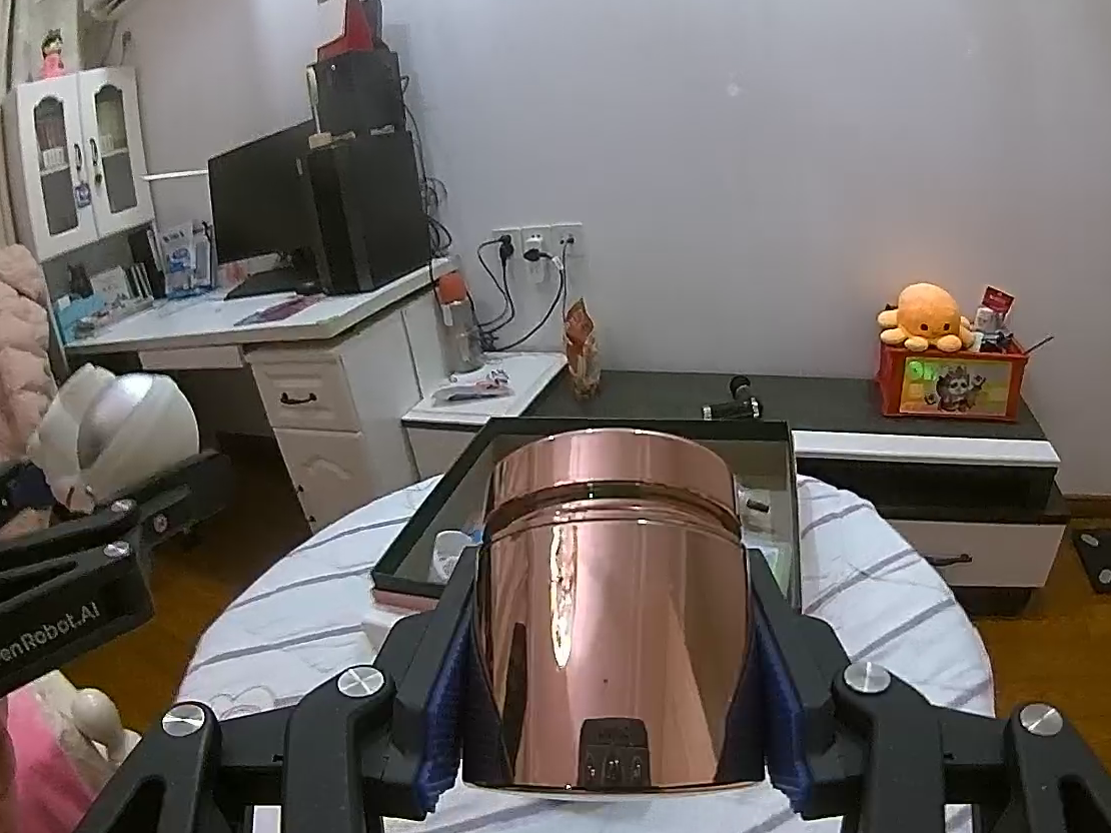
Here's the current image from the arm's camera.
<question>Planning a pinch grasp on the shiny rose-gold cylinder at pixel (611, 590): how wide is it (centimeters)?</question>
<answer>Roughly 4.3cm.</answer>
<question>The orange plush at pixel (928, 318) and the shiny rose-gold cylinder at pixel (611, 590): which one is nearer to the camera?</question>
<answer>The shiny rose-gold cylinder is closer.</answer>
